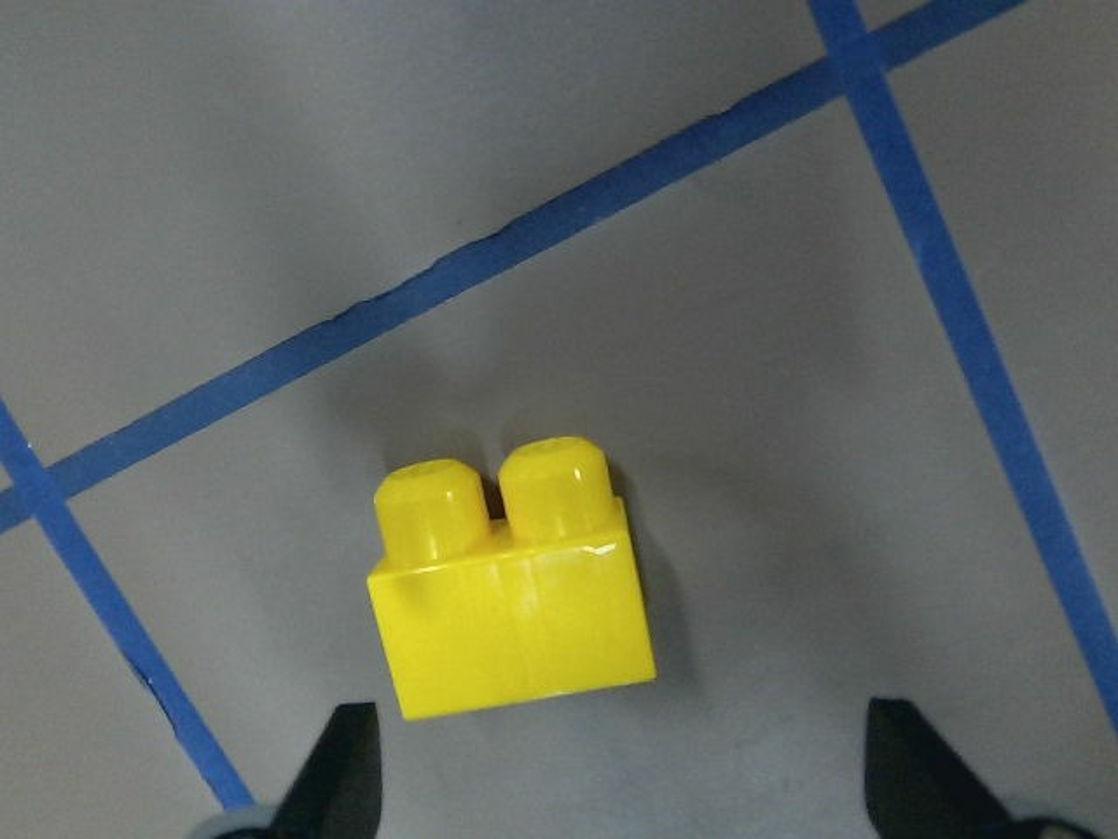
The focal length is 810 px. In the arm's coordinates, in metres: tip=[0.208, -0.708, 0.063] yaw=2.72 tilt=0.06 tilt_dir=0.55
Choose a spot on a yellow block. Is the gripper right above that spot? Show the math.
Yellow block: pixel (510, 610)
Where the gripper would land: (622, 657)
Gap right in the image ~ -0.025 m
Gap up in the image ~ 0.012 m
Image right, in the arm's axes = (cos(yaw), sin(yaw)) = (cos(2.72), sin(2.72)) = (-0.912, 0.409)
Image up, in the arm's axes = (-sin(yaw), cos(yaw)) = (-0.409, -0.912)
Move = gap right * image right + gap up * image up = -0.025 * (-0.912, 0.409) + 0.012 * (-0.409, -0.912) = (0.018, -0.021) m
Goal = tip + move = (0.208, -0.708) + (0.018, -0.021) = (0.226, -0.729) m
Length of the move = sqrt(0.018**2 + (-0.021)**2) = 0.028 m
Lined up (within 0.02 m)? 0.028 >= 0.02, so no
